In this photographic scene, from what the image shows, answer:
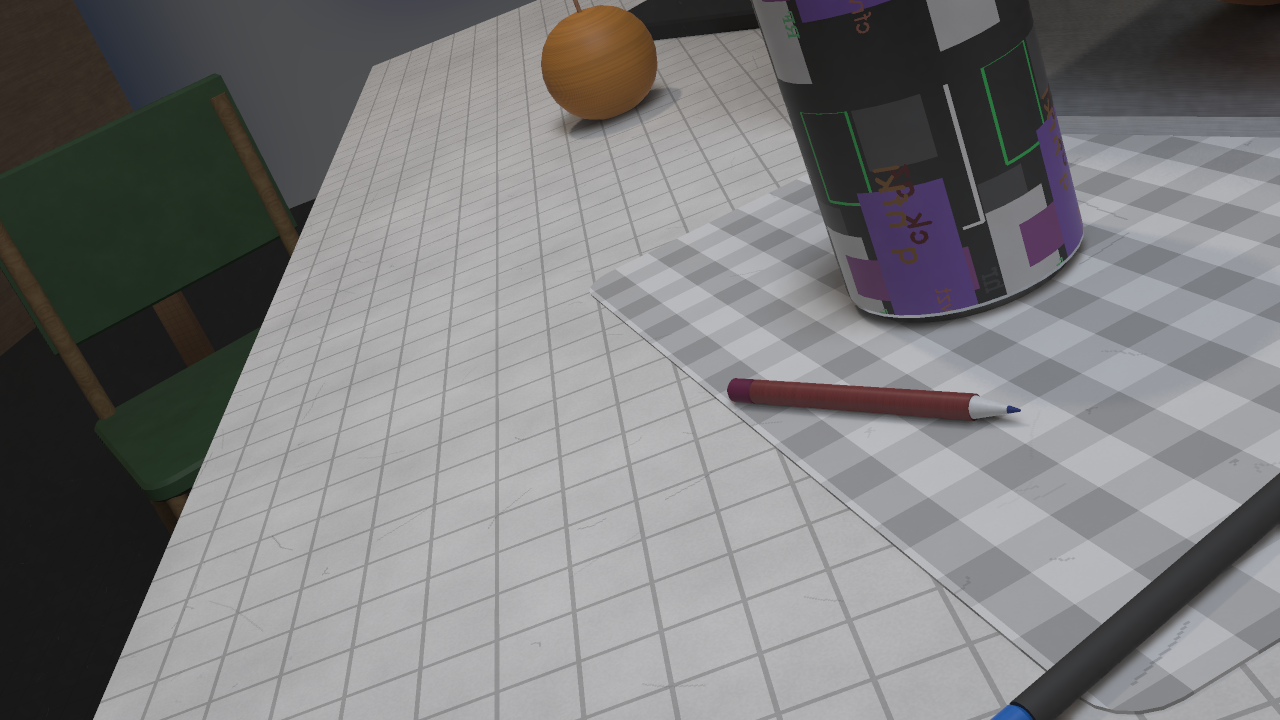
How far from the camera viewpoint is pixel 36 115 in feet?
16.553

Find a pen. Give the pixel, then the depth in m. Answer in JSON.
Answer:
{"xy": [867, 399], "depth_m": 0.362}

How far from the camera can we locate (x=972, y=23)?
1.169 ft

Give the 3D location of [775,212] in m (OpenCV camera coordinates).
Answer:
(0.053, -0.058, 0.525)

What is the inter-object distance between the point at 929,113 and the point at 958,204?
0.028m

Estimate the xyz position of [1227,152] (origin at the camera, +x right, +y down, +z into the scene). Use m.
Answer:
(0.187, -0.066, 0.427)

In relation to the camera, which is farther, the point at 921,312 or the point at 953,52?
the point at 921,312

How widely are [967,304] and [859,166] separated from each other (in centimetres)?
5.1

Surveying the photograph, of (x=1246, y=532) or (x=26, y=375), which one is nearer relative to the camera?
(x=1246, y=532)

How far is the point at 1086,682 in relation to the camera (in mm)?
246

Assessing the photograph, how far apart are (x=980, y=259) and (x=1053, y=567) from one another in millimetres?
122

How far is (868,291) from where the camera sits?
404 mm

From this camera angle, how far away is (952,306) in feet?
1.277

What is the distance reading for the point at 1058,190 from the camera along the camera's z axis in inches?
15.24

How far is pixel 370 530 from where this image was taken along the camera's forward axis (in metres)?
0.415

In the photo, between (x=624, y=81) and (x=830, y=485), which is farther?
(x=624, y=81)

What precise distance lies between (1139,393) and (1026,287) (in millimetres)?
66

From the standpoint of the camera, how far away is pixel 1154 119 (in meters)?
0.456
